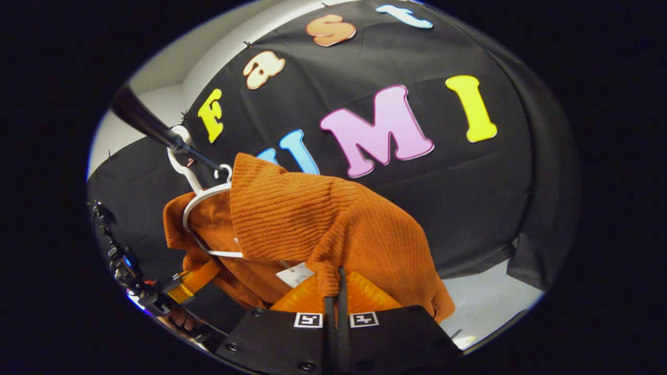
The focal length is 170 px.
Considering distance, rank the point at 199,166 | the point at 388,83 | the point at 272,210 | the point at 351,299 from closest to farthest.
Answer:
the point at 351,299
the point at 272,210
the point at 388,83
the point at 199,166

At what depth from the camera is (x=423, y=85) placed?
0.411 m

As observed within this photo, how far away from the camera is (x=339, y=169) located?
26.89 inches

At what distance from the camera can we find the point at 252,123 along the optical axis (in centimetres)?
67.6

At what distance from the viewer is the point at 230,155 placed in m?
0.797

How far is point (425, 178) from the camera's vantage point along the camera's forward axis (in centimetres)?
58.3

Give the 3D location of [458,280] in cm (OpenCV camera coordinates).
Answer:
(92.9, 75.2, 80.7)

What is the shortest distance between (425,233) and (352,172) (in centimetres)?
49.0

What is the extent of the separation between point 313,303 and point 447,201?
2.363ft

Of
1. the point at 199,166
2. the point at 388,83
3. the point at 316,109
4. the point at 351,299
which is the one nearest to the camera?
the point at 351,299

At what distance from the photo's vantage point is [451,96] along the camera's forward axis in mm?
394

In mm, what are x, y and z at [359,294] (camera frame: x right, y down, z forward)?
(17, 78, 91)

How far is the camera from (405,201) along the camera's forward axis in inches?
25.77

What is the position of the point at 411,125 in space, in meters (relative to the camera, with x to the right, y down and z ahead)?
(0.273, -0.271, 0.505)

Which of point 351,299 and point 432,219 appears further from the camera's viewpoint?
point 432,219

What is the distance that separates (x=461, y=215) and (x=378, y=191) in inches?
17.37

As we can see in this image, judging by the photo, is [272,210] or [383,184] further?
[383,184]

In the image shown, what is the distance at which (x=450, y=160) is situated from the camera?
0.514 m

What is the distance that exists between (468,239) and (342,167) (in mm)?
816

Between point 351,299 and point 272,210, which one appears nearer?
point 351,299

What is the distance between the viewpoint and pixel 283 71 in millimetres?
518

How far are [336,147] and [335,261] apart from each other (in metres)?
0.578

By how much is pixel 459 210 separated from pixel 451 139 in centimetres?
36.5
